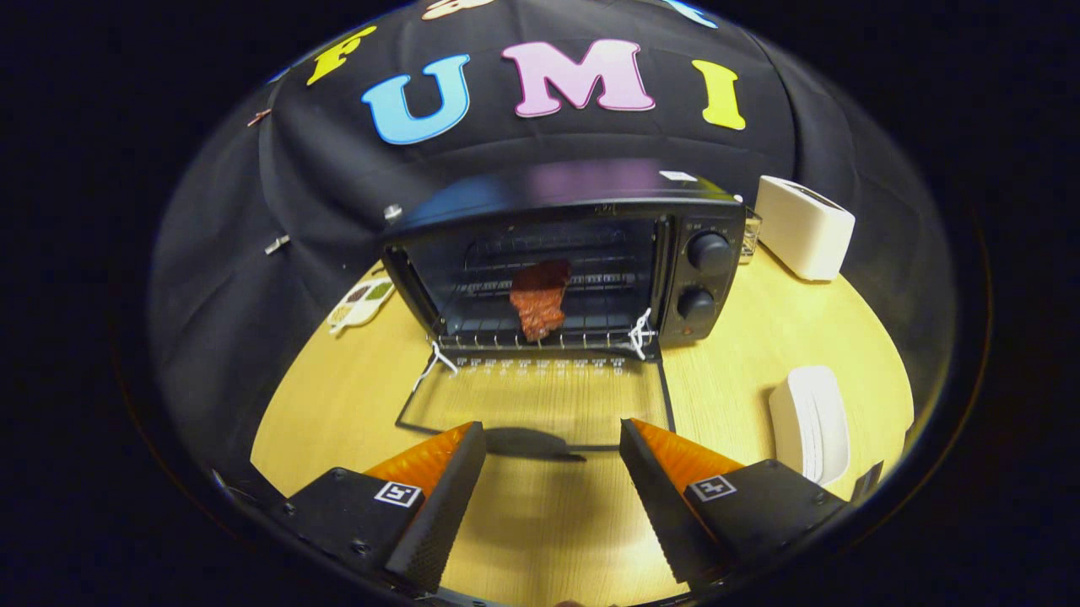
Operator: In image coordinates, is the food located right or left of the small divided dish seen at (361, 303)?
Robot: right
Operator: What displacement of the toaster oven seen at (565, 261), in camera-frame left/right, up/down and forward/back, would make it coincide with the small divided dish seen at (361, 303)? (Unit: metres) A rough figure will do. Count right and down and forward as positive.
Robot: -0.40, 0.05, 0.14
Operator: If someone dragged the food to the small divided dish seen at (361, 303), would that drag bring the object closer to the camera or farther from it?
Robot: farther
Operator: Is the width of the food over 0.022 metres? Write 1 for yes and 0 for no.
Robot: 1
